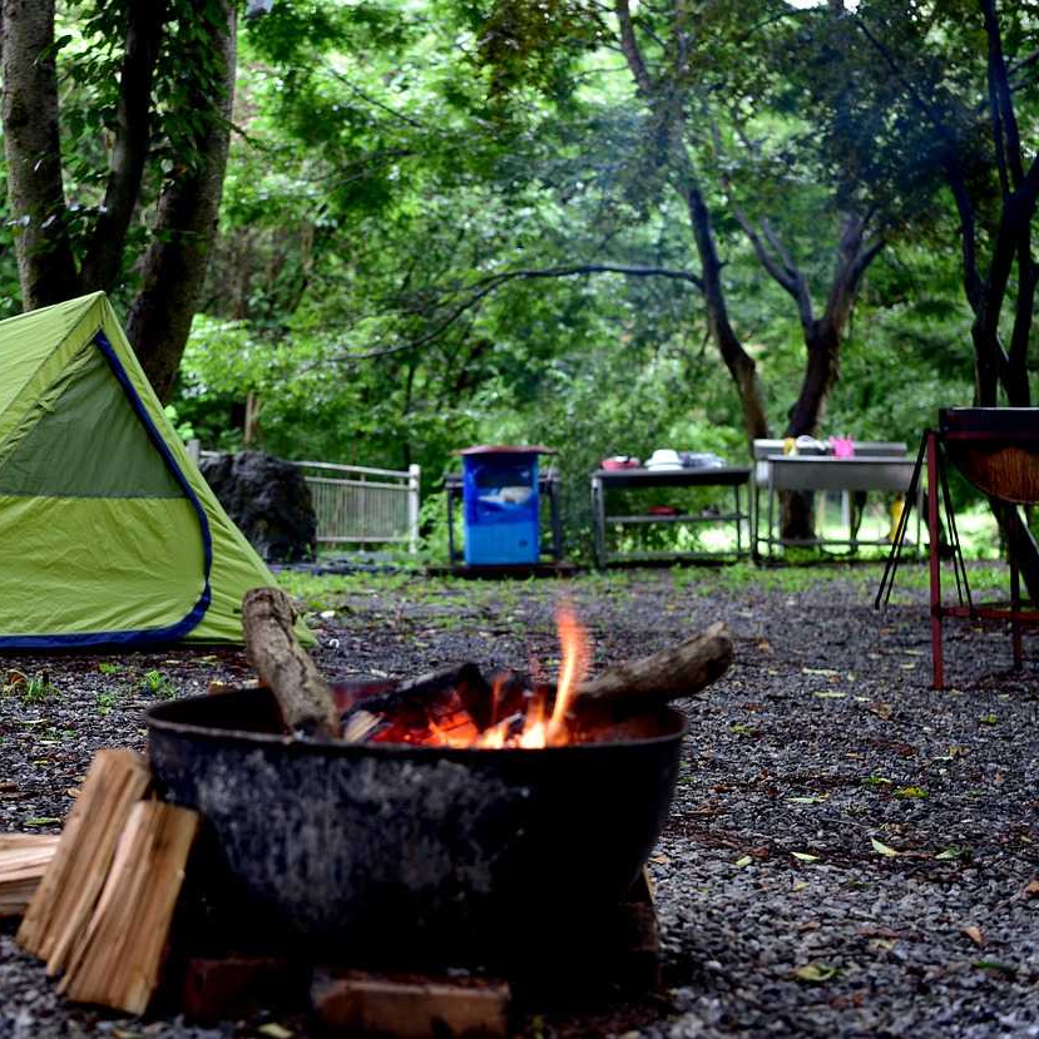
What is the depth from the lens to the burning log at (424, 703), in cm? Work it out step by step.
Edge pixels: (342, 718), (490, 690)
Actual size across the view: about 26.8 cm
Apparent size = sqrt((490 - 342)^2 + (718 - 690)^2) = 151 px
Focal length: about 1390 px
Depth = focal length * actual size / apparent size = 1390 * 26.8 / 151 = 246.7 cm
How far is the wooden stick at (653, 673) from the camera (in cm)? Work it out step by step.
Edge pixels: (576, 707), (733, 643)
Actual size across the view: about 31.2 cm
Apparent size = sqrt((733 - 576)^2 + (707 - 643)^2) = 170 px
Depth = focal length * actual size / apparent size = 1390 * 31.2 / 170 = 255.1 cm
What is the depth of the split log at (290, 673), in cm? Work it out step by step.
Edge pixels: (253, 588), (322, 740)
Actual size across the view: about 30.4 cm
Apparent size = sqrt((322 - 253)^2 + (740 - 588)^2) = 167 px
Depth = focal length * actual size / apparent size = 1390 * 30.4 / 167 = 253.0 cm
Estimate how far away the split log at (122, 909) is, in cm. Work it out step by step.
Edge pixels: (182, 808), (100, 1005)
Actual size across the view: about 33.0 cm
Apparent size = sqrt((182 - 100)^2 + (1005 - 808)^2) = 213 px
Depth = focal length * actual size / apparent size = 1390 * 33.0 / 213 = 215.4 cm
